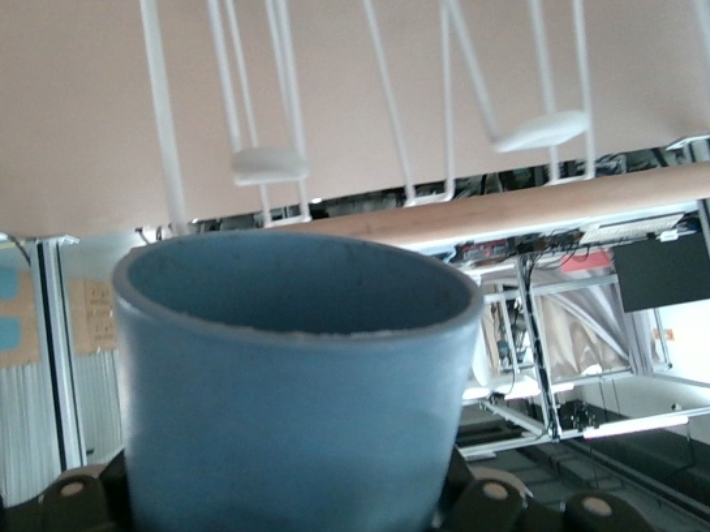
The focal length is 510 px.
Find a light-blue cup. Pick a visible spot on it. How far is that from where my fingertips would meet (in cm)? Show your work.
Where the fingertips would meet: at (295, 448), depth ≈ 16.4 cm
Light-blue cup: at (295, 365), depth ≈ 7.5 cm
Ahead = object depth - fingertip depth = 7.5 - 16.4 = -8.9 cm
Right of the fingertips ≈ 0.6 cm
Down from the fingertips ≈ -4.6 cm
Straight-line distance = sqrt(ahead^2 + right^2 + down^2) = sqrt((-8.9)^2 + 0.6^2 + (-4.6)^2) = 10.0 cm
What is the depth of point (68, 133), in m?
0.454
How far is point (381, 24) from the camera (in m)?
0.363
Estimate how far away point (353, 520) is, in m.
0.085
